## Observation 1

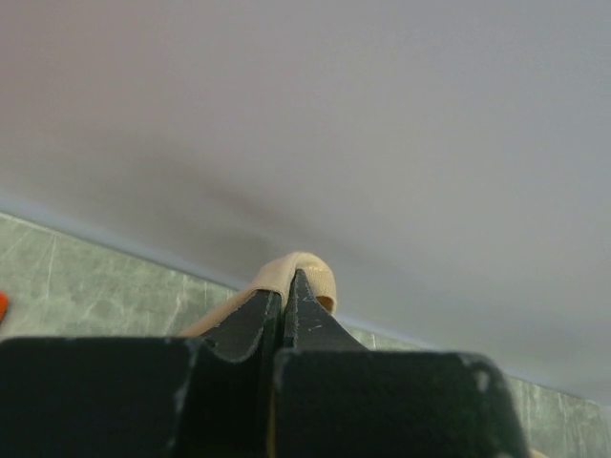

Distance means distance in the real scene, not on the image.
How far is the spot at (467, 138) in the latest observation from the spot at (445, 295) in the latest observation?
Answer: about 16.6 centimeters
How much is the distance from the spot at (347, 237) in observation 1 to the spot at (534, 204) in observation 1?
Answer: about 9.8 centimeters
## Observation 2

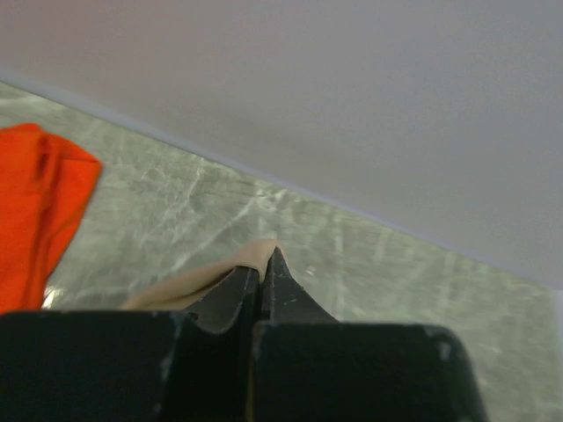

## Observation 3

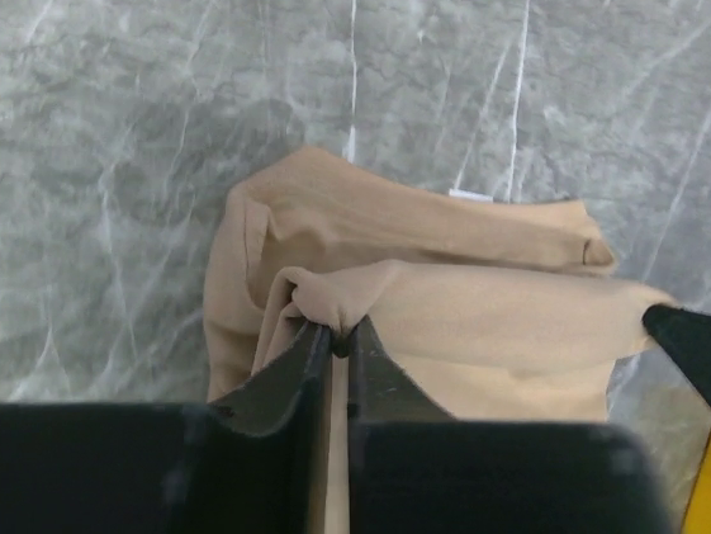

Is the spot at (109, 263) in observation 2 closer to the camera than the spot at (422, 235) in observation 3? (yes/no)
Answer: no
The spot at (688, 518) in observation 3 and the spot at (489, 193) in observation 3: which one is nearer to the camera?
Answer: the spot at (489, 193) in observation 3
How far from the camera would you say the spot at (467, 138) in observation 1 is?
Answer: about 14.9 centimeters
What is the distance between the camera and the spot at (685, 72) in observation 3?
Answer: about 32.6 centimeters
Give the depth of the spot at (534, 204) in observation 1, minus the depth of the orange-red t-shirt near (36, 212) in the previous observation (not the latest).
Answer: -7.0 centimeters
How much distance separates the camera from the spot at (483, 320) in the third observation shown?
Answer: about 20.5 centimeters
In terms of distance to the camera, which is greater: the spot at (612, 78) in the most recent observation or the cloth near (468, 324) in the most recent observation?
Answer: the spot at (612, 78) in the most recent observation
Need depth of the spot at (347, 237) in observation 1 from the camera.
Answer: about 22.4 centimeters
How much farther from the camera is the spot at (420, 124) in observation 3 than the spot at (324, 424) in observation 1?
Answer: 19.2 centimeters
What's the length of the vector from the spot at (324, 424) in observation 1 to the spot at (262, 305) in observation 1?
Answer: about 7.3 centimeters
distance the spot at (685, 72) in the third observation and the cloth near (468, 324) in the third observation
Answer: about 26.5 centimeters
